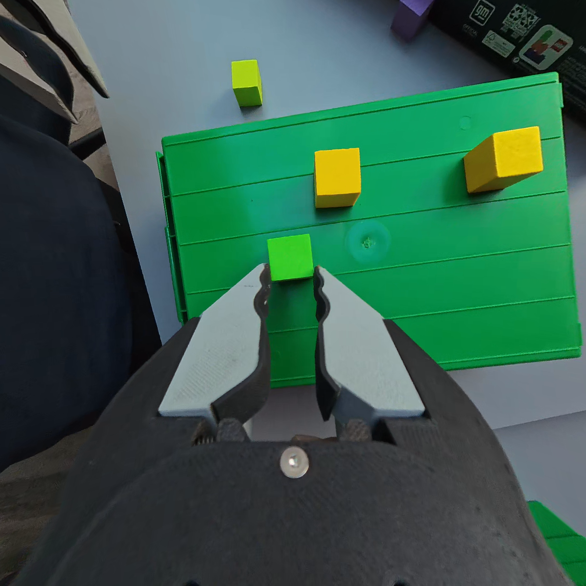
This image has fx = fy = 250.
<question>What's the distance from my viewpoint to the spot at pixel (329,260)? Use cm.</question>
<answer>16.7 cm</answer>
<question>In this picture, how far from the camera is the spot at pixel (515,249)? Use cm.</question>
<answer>16.2 cm</answer>
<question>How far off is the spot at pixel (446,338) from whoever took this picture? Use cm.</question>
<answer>16.7 cm</answer>
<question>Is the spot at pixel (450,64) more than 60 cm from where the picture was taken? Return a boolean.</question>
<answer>false</answer>
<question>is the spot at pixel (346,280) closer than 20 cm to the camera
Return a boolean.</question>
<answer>true</answer>
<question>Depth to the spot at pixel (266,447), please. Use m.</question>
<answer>0.052 m</answer>
